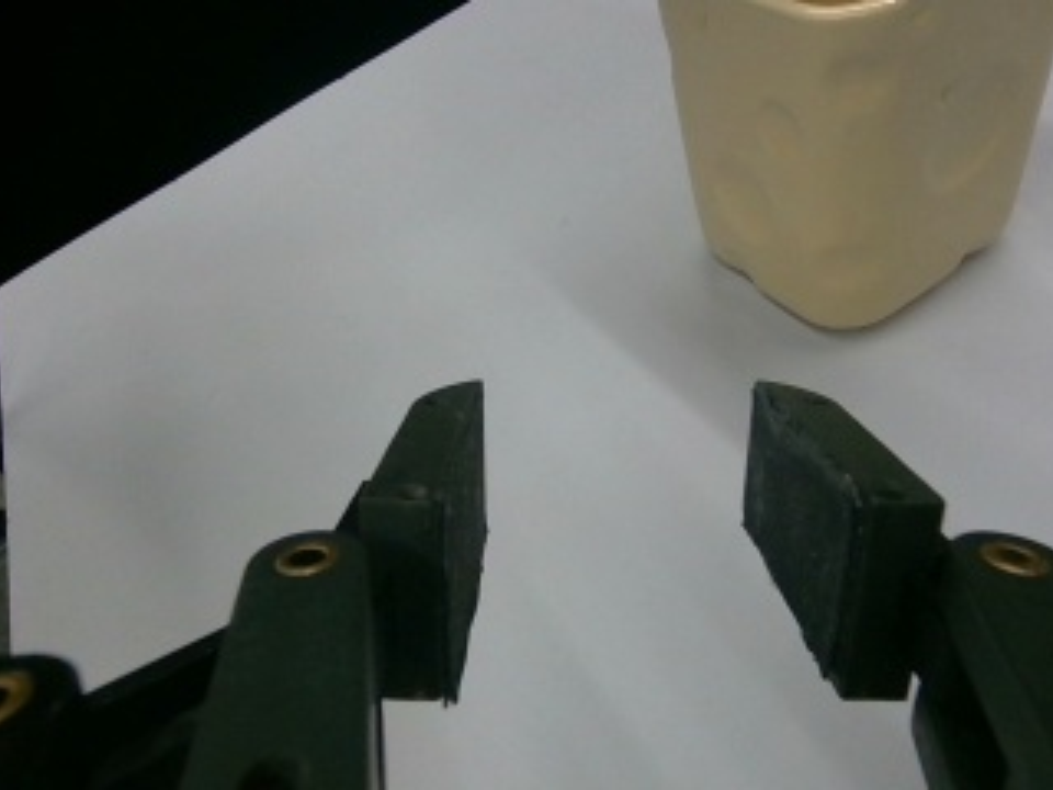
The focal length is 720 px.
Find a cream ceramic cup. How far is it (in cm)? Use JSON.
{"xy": [857, 103], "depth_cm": 16.2}
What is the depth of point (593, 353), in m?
0.259
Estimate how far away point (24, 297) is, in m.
0.418
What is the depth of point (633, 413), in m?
0.238
